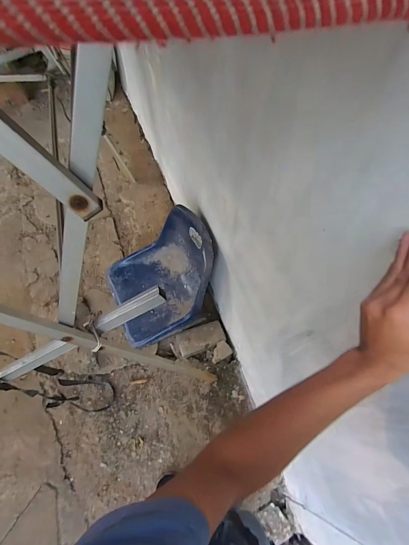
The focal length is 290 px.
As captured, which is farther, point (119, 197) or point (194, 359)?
point (119, 197)

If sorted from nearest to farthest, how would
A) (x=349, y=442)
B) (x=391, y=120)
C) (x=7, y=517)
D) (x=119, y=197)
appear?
(x=391, y=120), (x=349, y=442), (x=7, y=517), (x=119, y=197)

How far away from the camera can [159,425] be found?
4.054 ft

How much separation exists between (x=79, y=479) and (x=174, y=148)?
151.2 cm

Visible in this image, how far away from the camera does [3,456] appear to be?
3.719 feet

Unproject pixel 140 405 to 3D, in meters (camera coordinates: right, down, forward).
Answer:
(-0.289, 0.604, 1.262)

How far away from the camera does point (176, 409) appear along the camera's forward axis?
1.252 meters

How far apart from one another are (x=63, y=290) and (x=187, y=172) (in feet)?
2.824

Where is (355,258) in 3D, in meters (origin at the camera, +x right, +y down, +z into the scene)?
(0.215, -0.019, 0.426)

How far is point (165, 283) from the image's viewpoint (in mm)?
1412

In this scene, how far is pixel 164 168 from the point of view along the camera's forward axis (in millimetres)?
1763

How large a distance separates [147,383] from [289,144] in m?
1.143

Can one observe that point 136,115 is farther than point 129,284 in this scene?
Yes

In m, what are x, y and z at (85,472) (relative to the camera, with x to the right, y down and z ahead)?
(-0.512, 0.859, 1.170)

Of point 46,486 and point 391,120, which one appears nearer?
point 391,120

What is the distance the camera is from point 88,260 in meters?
1.557

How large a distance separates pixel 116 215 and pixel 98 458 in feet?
4.175

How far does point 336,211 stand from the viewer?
44.0cm

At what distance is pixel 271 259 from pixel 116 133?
191.6 cm

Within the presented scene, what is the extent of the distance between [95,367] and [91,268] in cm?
53.7

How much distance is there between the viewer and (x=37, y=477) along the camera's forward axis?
1.117 meters

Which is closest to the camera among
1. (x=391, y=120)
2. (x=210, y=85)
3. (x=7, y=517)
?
(x=391, y=120)

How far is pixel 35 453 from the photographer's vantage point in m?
1.142
